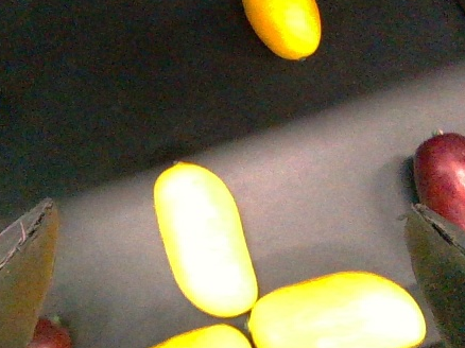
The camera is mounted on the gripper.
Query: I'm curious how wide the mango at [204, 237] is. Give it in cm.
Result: approx. 5.8 cm
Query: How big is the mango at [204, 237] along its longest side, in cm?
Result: approx. 11.3 cm
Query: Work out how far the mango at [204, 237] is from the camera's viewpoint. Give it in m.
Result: approx. 0.294 m
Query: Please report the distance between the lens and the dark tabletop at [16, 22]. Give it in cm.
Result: approx. 41.3 cm
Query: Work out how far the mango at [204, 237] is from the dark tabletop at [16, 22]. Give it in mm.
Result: approx. 281 mm
